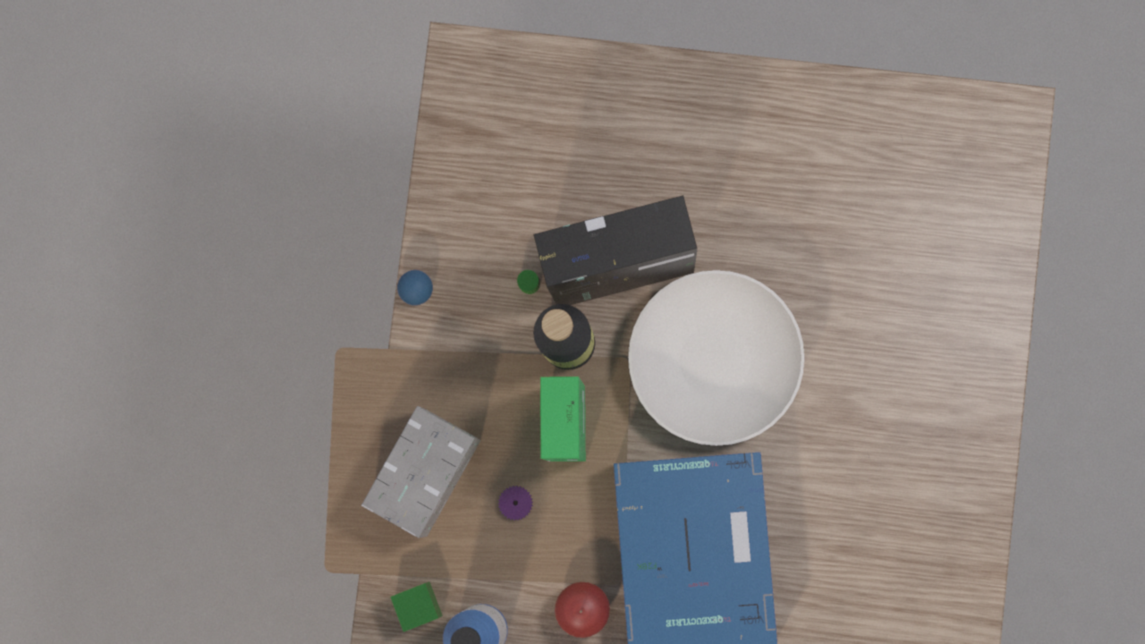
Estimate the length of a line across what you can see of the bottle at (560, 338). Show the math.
Physical size ≈ 5.7 cm
Endpoints: (539, 349), (589, 324)
Size in the image = √((589 − 539)² + (349 − 324)²) = 56 px
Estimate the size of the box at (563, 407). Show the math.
Physical size ≈ 8.6 cm
Endpoints: (563, 377), (563, 461)
Size in the image = 461 − 377 = 84 px
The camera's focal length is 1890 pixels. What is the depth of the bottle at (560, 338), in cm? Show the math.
Depth = focal length × physical size ÷ size in the image = 1890 × 5.7 ÷ 56 = 192.4 cm
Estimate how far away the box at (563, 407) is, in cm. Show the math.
Depth = focal length × physical size ÷ size in the image = 1890 × 8.6 ÷ 84 = 193.5 cm
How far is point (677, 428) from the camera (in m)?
2.057
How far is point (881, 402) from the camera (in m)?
2.088
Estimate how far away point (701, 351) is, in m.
2.099
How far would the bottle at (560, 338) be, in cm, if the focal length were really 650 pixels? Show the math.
Depth = focal length × physical size ÷ size in the image = 650 × 5.7 ÷ 56 = 66.2 cm
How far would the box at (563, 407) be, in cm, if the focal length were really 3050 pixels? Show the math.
Depth = focal length × physical size ÷ size in the image = 3050 × 8.6 ÷ 84 = 312.3 cm
